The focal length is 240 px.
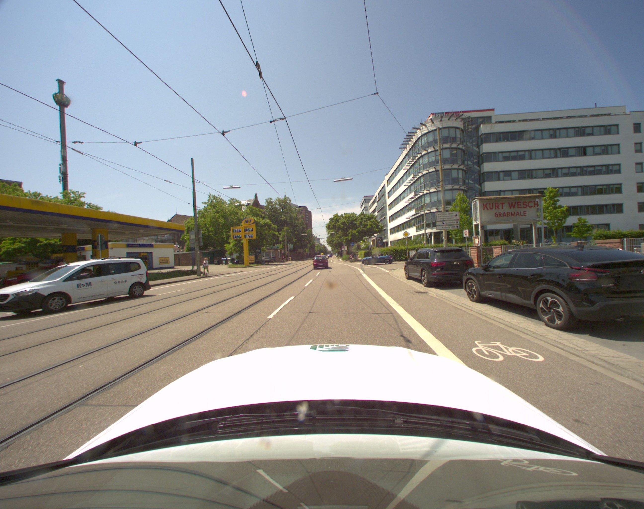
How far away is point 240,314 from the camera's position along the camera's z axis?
266 inches

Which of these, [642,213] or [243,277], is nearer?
[243,277]

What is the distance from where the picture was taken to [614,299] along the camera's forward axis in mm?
3936

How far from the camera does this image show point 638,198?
37.7 meters

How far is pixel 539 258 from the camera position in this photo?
16.1 ft

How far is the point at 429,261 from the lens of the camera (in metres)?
10.3

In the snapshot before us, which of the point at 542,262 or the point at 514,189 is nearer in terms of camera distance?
the point at 542,262

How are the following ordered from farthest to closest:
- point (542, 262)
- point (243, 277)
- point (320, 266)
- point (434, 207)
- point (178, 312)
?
point (434, 207) → point (320, 266) → point (243, 277) → point (178, 312) → point (542, 262)

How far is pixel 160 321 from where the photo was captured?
245 inches

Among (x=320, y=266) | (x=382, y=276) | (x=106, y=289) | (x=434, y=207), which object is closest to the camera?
(x=106, y=289)

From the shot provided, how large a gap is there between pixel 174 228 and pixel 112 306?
19.5 m

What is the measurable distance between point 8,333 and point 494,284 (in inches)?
477

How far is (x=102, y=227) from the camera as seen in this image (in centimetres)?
2141

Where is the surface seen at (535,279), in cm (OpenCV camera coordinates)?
(423, 54, 489)

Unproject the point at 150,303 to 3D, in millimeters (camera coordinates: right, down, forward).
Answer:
(-6765, 1916, 9242)

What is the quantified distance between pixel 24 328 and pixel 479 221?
20578mm

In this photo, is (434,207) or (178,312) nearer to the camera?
(178,312)

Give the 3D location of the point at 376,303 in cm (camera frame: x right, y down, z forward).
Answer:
(159, 157, 770)

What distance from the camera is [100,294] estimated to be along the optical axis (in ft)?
31.2

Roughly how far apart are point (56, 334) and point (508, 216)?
69.1 ft

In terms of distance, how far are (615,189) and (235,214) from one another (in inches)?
3083

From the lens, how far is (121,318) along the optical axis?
275 inches

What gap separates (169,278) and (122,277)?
12.8m
